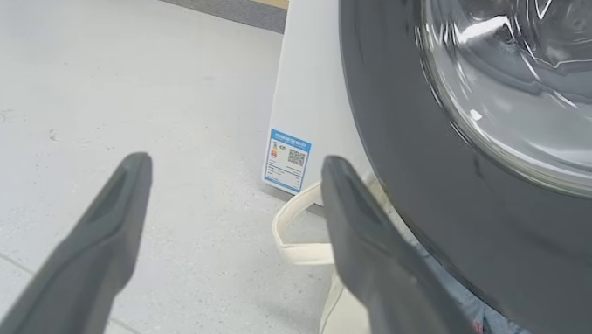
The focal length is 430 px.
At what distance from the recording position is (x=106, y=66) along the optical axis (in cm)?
102.6

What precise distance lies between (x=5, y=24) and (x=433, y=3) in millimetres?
1190

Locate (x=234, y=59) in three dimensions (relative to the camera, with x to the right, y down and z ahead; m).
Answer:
(-0.169, -0.292, 1.150)

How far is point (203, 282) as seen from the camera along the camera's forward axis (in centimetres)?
62.6

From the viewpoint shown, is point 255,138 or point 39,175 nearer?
point 39,175

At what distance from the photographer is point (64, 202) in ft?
2.254

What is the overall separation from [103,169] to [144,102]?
0.232 meters

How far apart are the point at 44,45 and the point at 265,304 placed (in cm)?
91.4

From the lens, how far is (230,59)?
1.146 m

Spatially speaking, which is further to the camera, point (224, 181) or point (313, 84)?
point (224, 181)

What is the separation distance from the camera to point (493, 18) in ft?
1.589

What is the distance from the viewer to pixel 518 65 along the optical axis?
0.496 meters

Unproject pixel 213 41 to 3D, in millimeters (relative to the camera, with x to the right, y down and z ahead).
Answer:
(-242, -365, 1215)

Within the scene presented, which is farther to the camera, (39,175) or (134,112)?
(134,112)

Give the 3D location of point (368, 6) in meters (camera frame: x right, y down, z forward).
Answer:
(0.078, -0.172, 0.459)

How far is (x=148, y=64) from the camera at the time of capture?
105.7 cm

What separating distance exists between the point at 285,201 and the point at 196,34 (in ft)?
2.309

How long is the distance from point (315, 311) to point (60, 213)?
1.391 ft

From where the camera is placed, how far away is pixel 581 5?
45.6 cm

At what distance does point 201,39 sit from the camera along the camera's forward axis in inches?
47.75

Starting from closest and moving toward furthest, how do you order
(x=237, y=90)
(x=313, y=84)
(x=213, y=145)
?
(x=313, y=84)
(x=213, y=145)
(x=237, y=90)

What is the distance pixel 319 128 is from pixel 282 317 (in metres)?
0.267

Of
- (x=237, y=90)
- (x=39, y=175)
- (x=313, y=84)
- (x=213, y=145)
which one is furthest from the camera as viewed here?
(x=237, y=90)
